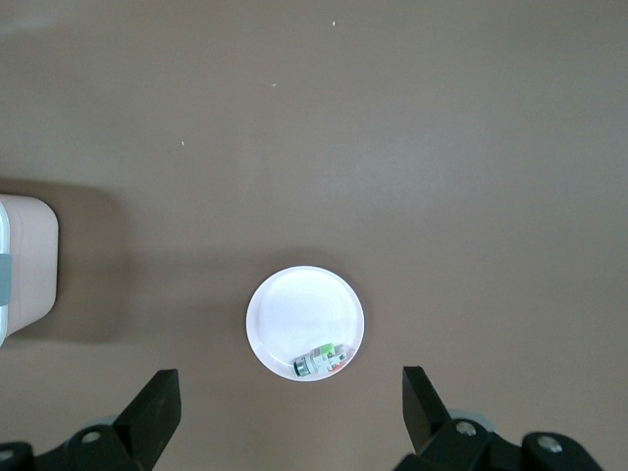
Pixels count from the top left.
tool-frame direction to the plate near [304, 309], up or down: Down.
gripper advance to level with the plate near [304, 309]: 17.0 inches.
